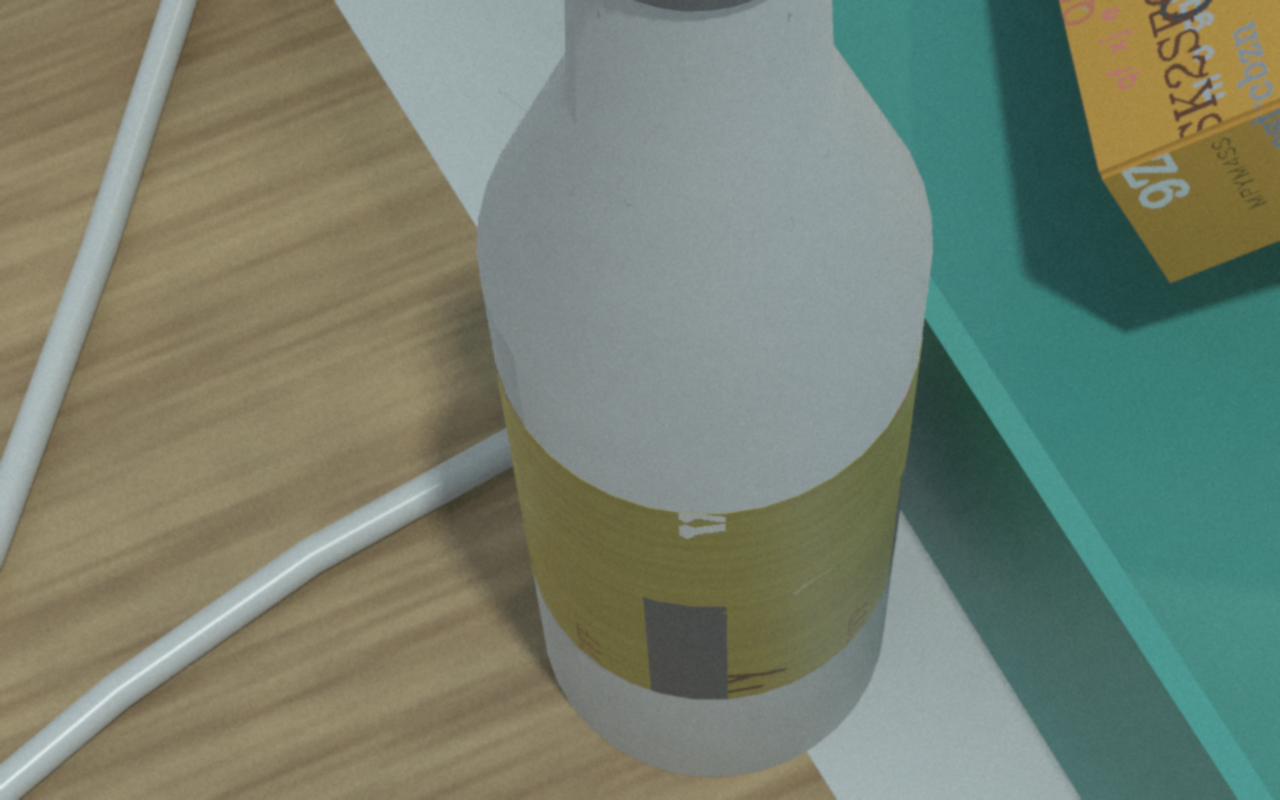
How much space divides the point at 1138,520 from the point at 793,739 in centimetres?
7.5

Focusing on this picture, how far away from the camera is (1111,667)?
0.427 meters

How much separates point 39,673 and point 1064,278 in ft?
0.649

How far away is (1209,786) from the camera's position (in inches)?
16.11

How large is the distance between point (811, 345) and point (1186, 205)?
0.439 ft

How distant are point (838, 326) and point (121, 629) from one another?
0.635ft

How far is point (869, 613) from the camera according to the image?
44.9 centimetres

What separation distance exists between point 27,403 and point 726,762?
5.66 inches

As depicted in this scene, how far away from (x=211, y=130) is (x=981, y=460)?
0.179m

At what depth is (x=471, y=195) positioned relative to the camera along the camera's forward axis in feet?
1.746

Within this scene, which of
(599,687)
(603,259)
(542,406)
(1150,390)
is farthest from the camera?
(1150,390)

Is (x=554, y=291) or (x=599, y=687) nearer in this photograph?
(x=554, y=291)

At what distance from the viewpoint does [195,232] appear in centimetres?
53.1

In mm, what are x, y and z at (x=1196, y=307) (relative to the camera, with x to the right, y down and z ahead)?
(102, -17, 514)

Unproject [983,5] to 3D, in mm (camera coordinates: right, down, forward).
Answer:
(66, -76, 543)

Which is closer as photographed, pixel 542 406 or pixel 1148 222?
pixel 542 406

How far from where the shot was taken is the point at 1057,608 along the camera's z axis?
439mm

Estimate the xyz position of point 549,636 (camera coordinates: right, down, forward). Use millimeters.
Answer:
(-15, 40, 470)

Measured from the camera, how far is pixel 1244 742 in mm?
478

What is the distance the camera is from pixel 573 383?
1.171 feet

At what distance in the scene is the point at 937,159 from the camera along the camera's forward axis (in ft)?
1.735

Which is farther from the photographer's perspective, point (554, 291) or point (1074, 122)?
point (1074, 122)

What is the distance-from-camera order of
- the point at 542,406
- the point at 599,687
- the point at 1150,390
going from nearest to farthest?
the point at 542,406 < the point at 599,687 < the point at 1150,390
